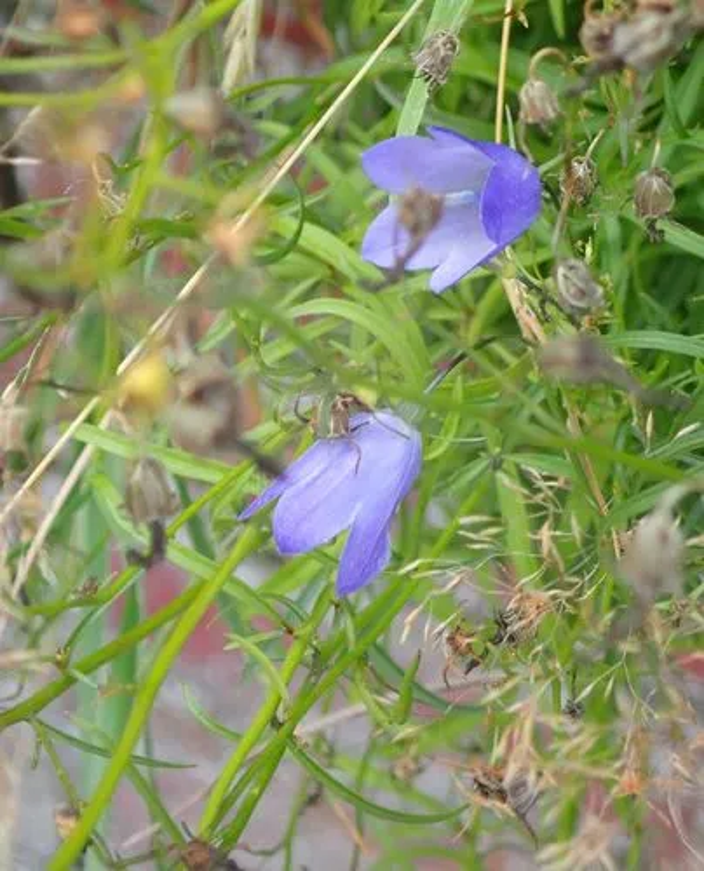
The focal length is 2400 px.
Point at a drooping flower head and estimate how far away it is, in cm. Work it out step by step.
Location: (345, 495)
Edge pixels: (288, 554), (403, 422)
Apparent span = √((403 − 288)² + (554 − 422)²) = 175 px
Actual span ≈ 2.0 cm
Distance = focal length × actual span ÷ apparent span = 2400 × 2.0 ÷ 175 = 27.4 cm
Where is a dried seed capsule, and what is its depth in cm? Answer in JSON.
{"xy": [204, 406], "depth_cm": 20.5}
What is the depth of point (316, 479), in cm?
27.2
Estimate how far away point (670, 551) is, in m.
0.212
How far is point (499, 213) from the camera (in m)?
0.262
